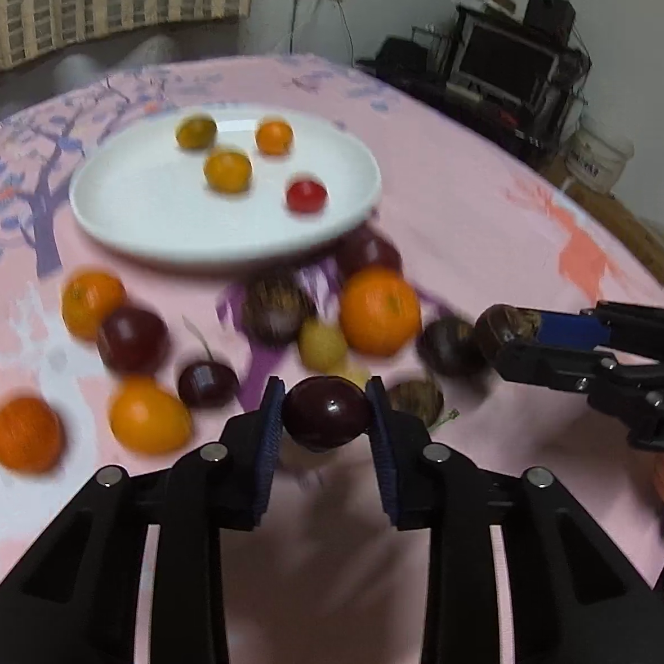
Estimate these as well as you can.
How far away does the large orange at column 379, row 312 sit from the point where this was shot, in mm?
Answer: 169 mm.
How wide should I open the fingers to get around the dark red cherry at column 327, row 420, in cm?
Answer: 2.9 cm.
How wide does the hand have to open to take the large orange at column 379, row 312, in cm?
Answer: 4.2 cm.
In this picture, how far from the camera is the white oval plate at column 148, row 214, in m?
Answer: 0.235 m.
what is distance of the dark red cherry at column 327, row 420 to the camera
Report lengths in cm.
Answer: 10.2 cm.
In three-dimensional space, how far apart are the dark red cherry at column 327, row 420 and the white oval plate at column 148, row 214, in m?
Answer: 0.216 m.
